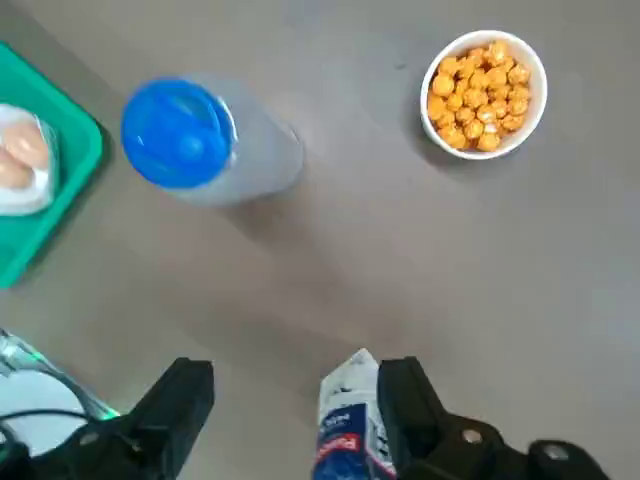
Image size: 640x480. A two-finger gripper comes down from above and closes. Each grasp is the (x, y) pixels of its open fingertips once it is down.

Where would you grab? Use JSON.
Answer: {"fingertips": [[192, 211], [208, 67]]}

